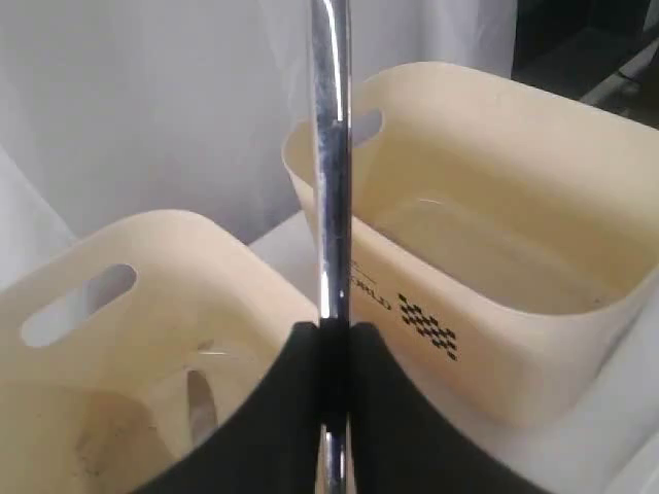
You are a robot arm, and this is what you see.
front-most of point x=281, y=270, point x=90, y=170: point x=90, y=170
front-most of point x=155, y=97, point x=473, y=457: point x=473, y=457
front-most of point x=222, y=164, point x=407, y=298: point x=407, y=298
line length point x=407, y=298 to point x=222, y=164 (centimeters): 26.2
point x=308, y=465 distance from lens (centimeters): 6.7
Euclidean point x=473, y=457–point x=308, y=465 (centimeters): 2.2
